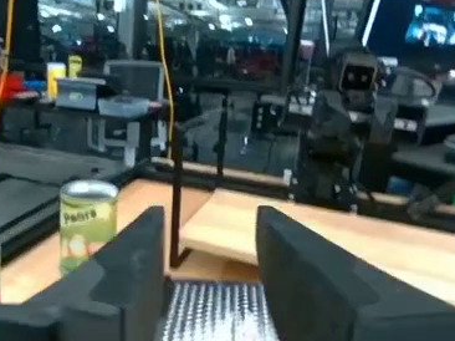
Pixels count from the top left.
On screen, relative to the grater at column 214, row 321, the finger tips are higher.
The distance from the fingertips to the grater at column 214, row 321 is 9 in.
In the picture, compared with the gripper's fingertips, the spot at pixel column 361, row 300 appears lower.
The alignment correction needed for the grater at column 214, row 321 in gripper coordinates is 1 in right and 7 in down.
